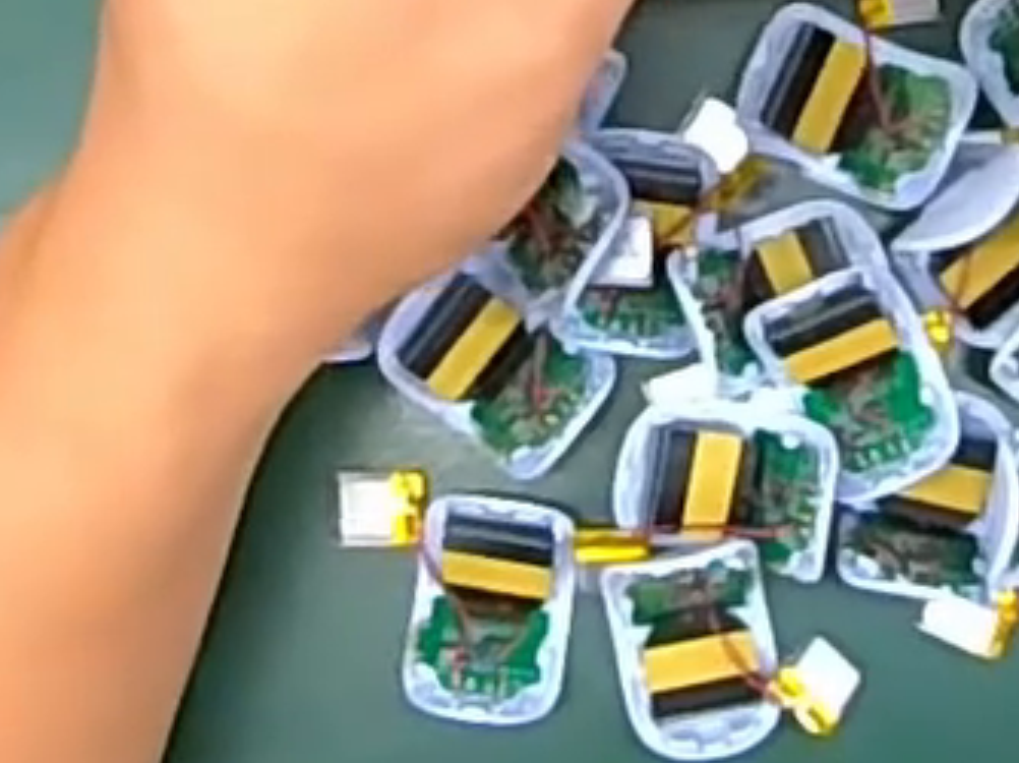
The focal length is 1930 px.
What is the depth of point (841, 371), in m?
0.357
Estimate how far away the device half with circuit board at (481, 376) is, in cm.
36.8
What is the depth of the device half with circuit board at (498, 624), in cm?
37.0
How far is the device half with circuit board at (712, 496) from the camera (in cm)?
36.2
